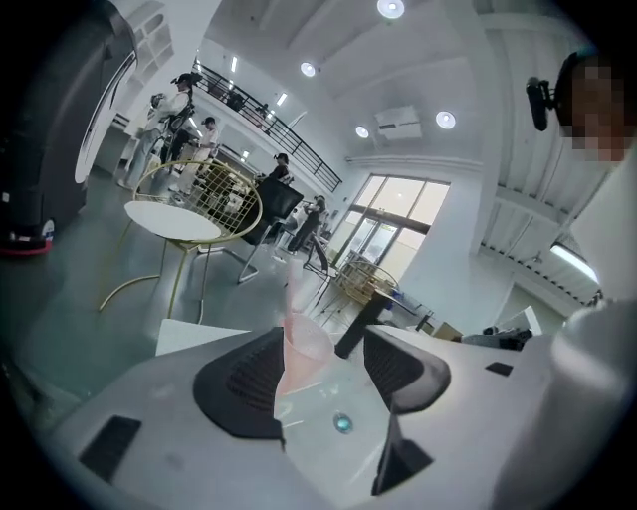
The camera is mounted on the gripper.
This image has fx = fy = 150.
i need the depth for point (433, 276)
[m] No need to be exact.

2.92m

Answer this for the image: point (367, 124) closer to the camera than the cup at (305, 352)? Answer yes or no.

no

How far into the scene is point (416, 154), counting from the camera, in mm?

3774mm

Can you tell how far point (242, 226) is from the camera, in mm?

1108mm

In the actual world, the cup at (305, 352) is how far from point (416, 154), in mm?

5757mm

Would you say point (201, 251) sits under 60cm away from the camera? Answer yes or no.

no

